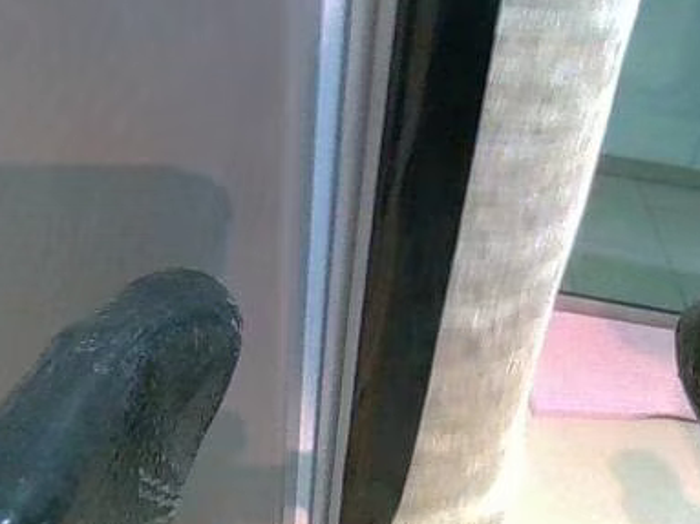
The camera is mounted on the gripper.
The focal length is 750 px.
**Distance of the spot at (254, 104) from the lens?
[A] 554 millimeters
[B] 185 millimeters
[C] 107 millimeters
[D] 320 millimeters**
C

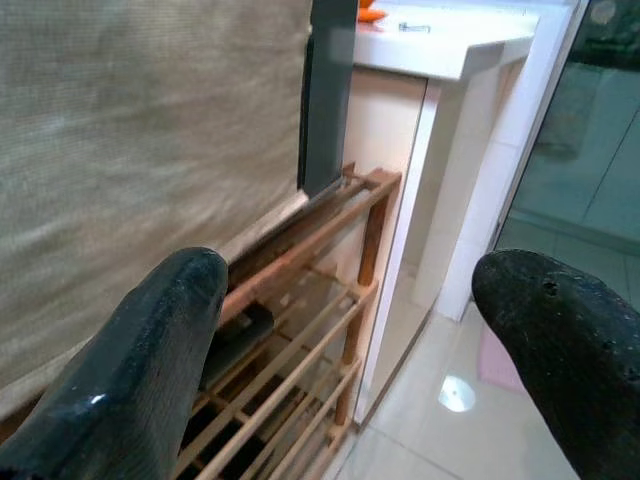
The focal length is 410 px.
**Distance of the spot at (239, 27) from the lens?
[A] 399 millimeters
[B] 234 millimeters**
B

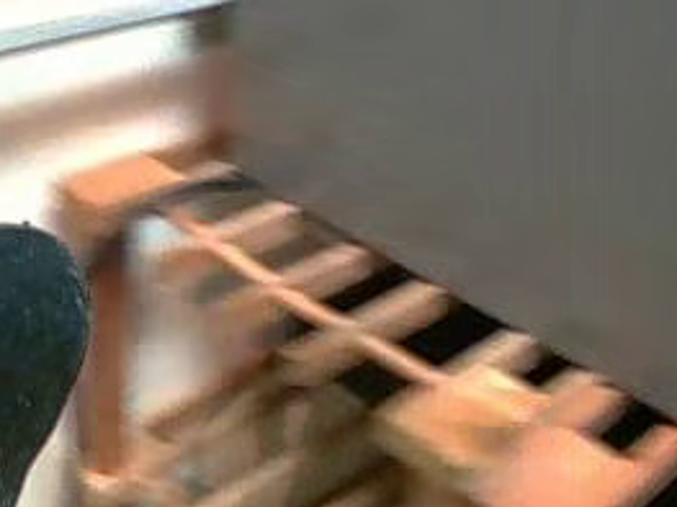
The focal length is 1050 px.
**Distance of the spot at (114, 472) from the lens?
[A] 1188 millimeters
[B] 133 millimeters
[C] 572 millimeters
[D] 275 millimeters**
C

